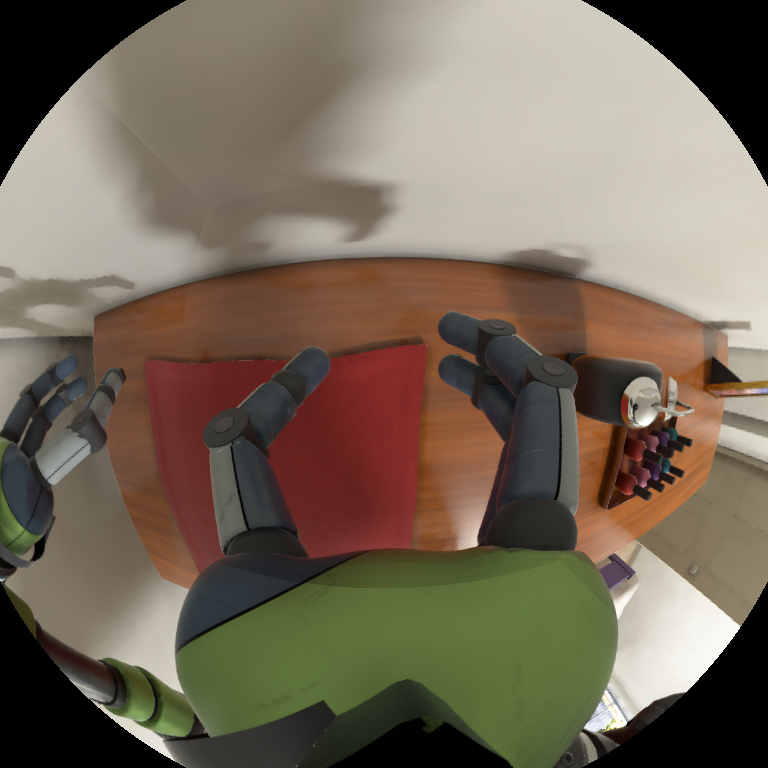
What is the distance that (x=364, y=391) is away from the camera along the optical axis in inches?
9.12

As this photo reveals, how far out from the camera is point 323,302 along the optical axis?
22.4cm

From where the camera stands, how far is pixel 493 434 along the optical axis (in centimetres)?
24.7

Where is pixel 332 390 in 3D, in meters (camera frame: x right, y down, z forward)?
(-0.046, 0.006, 0.231)

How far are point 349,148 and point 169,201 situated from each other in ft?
0.33

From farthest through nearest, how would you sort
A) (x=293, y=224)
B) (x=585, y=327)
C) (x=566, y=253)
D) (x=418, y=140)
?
(x=585, y=327), (x=566, y=253), (x=293, y=224), (x=418, y=140)

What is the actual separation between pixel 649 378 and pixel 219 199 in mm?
308

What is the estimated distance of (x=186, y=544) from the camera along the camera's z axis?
9.74 inches

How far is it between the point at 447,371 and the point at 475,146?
108mm

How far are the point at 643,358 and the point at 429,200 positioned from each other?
384 millimetres

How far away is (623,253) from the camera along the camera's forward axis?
0.14 m

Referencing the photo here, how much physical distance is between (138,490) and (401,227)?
0.47 meters

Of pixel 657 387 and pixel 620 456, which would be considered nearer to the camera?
pixel 657 387

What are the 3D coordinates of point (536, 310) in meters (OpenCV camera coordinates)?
(0.159, -0.077, 0.233)

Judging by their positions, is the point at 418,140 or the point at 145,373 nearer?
the point at 418,140

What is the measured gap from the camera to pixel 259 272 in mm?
217

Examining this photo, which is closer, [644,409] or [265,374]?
[644,409]

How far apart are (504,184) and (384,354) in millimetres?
164

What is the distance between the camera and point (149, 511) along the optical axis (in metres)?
0.24

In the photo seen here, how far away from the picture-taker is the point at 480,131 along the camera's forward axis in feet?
0.21

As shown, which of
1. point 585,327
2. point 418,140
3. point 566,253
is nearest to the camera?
point 418,140

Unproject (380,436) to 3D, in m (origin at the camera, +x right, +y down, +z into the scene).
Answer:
(-0.003, 0.049, 0.238)

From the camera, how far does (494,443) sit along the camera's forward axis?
24.8cm
